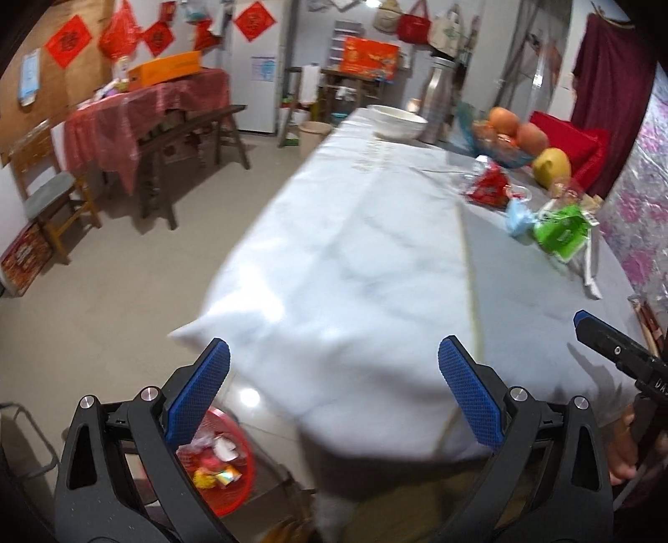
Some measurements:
Looking at the metal flask near (439, 100) and the light blue face mask near (518, 217), the camera sits closer to the light blue face mask.
As for the red wrapper near (487, 186) and the white-clothed table near (355, 259), the farther away is the red wrapper.
The white bowl near (399, 121) sits 13.8 inches from the camera.
The z-distance from the camera to the red-clothed side table near (146, 113) is 28.2 inches.
The camera is separated from pixel (175, 273) by 35.6 inches.
The picture puts pixel (266, 253) at a depth of 6.8 inches.
The z-distance from the camera to pixel (286, 52) is 58.9 inches.
The picture puts pixel (198, 116) at a depth of 43.4 inches.
